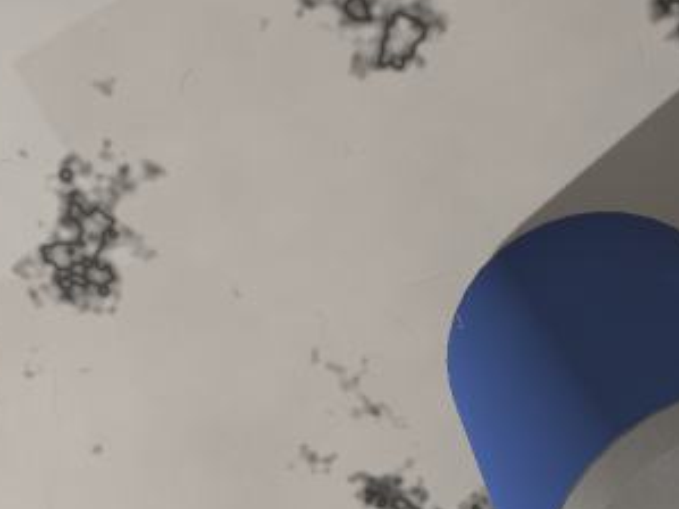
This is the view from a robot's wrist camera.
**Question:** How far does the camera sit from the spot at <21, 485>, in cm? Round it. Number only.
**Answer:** 31

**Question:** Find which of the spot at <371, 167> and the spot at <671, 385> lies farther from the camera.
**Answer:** spot at <371, 167>

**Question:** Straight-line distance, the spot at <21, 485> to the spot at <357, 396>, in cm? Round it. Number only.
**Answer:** 9

